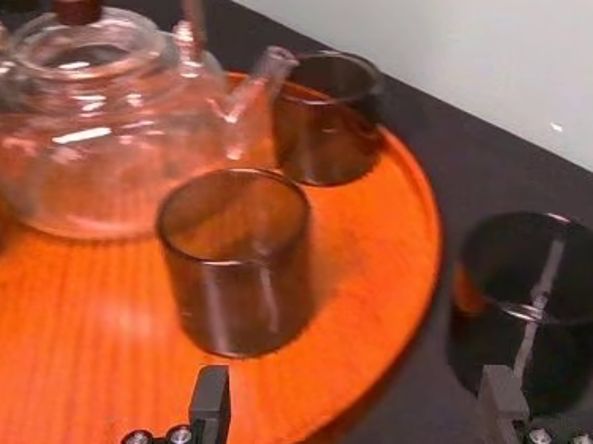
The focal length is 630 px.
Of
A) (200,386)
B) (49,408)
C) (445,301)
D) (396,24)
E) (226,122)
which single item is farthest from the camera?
(396,24)

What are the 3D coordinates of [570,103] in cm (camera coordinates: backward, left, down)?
(-39.9, -18.1, -7.9)

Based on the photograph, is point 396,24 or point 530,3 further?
point 396,24

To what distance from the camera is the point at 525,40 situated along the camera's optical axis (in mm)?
404

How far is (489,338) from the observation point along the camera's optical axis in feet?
0.803

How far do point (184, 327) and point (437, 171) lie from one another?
0.199 m

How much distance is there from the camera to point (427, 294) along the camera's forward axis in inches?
11.69

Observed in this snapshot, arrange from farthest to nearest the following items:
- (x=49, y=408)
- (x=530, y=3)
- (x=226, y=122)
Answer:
(x=530, y=3) > (x=226, y=122) > (x=49, y=408)

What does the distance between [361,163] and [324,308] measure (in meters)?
0.109

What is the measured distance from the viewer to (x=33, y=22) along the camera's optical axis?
33.8 centimetres

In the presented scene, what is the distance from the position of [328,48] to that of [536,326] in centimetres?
39.8

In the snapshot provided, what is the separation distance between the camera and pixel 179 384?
275mm

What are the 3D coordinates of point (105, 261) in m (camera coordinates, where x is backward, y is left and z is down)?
(-0.338, 0.101, 0.021)

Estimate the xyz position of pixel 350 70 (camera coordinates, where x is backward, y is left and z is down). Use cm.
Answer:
(-39.0, -3.4, -9.6)

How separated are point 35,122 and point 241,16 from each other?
36.3 cm

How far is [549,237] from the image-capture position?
27.3cm

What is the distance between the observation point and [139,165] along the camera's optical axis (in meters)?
0.322

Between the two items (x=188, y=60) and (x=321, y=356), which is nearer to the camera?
(x=321, y=356)

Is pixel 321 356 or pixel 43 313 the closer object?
pixel 321 356

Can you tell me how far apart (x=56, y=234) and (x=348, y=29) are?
314mm

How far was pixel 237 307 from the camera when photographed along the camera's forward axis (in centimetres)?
26.0

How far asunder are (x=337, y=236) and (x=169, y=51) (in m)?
0.135

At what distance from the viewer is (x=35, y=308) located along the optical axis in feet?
1.030
